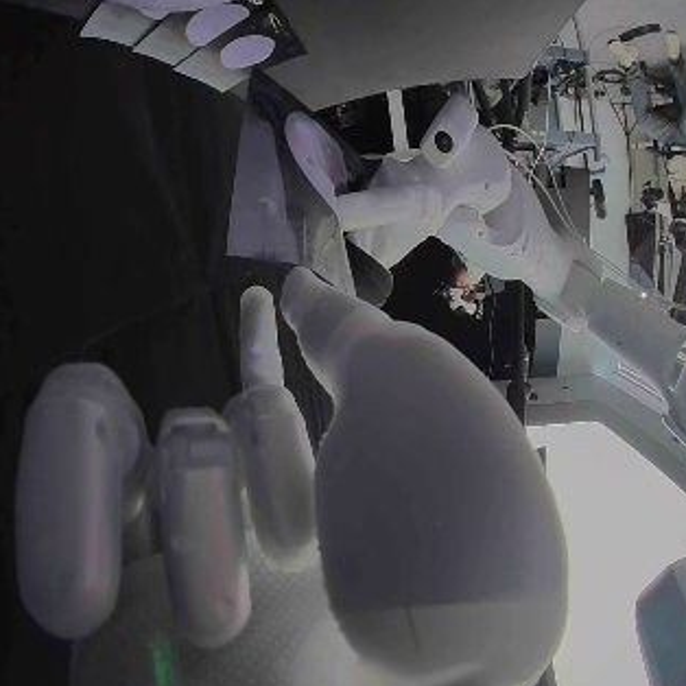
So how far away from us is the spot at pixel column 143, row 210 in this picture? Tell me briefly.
Approximately 61.7 cm.
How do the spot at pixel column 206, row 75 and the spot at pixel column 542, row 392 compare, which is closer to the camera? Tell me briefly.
The spot at pixel column 206, row 75 is closer.
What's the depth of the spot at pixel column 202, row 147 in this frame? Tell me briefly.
I'd say 84.6 cm.
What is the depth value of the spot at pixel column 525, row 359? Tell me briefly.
Maybe 64.5 cm.
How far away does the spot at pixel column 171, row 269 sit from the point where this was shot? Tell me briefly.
The camera is 72.6 cm from the spot at pixel column 171, row 269.
